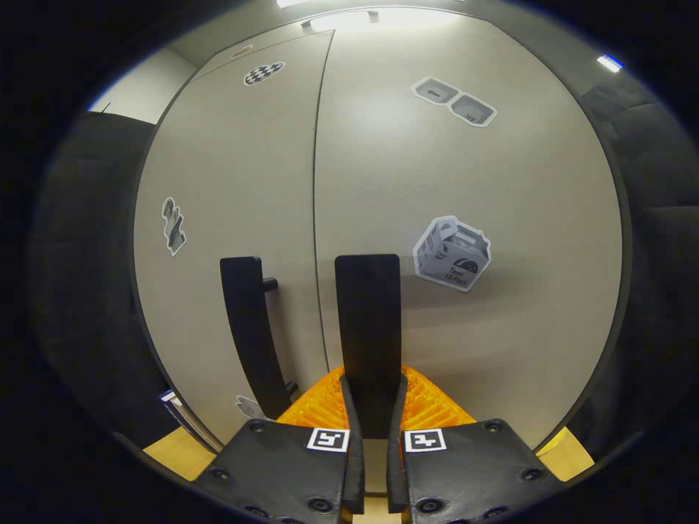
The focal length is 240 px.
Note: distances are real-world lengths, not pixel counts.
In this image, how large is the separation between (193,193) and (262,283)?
0.152 m

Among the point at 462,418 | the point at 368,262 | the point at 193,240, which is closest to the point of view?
the point at 462,418

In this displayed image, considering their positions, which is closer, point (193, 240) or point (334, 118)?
point (334, 118)

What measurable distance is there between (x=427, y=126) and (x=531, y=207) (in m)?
0.099

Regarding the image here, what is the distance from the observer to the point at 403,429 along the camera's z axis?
0.219ft

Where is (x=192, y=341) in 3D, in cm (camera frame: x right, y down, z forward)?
(-17.4, 9.5, 19.9)

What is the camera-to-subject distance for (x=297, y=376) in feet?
0.558

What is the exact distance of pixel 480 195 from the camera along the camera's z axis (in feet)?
0.430

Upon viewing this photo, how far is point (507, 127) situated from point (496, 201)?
75mm

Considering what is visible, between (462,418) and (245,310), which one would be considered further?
(245,310)

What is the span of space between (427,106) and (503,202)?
0.332ft

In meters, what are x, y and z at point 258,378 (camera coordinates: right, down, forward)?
(-0.066, 0.091, 0.136)

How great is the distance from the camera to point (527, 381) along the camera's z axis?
12.7 centimetres

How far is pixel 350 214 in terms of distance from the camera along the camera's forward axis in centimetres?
15.3

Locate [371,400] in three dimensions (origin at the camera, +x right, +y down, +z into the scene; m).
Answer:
(0.011, 0.094, 0.116)

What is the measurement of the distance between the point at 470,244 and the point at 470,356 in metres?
0.092

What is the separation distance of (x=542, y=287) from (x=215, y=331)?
0.280 metres

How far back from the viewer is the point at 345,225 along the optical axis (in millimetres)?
154

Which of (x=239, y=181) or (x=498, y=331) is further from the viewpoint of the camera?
(x=239, y=181)

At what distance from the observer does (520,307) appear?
5.06 inches

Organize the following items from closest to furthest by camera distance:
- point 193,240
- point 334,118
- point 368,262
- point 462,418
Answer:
point 462,418 → point 368,262 → point 334,118 → point 193,240

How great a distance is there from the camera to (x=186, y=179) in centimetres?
19.5

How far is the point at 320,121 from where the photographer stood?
0.155 m
